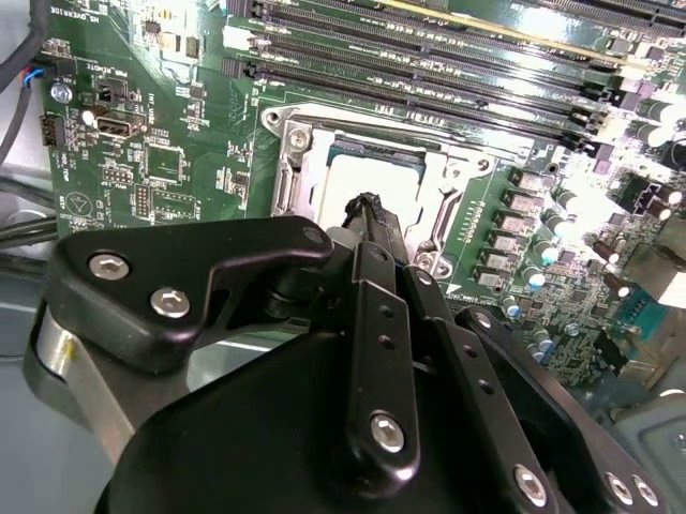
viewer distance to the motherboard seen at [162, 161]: 19.1 centimetres.
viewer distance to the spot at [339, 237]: 13.6 centimetres.
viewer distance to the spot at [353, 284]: 10.4 centimetres.
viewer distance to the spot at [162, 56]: 17.0 centimetres.
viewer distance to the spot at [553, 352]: 24.4 centimetres.
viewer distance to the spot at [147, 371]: 7.2 centimetres.
